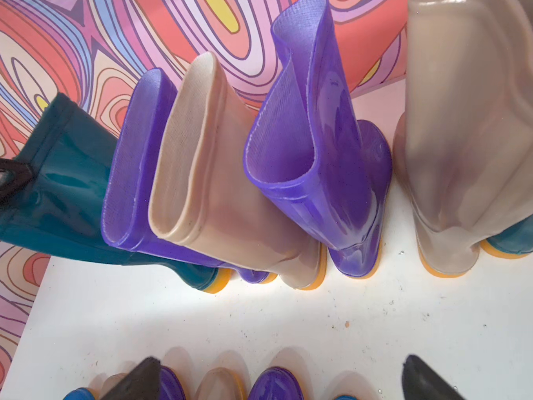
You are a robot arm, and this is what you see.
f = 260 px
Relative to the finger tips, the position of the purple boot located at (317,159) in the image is higher.
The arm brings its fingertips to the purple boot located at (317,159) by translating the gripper 17 millimeters right, 53 millimeters up and 73 millimeters forward.
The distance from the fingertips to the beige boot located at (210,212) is 117 millimeters.
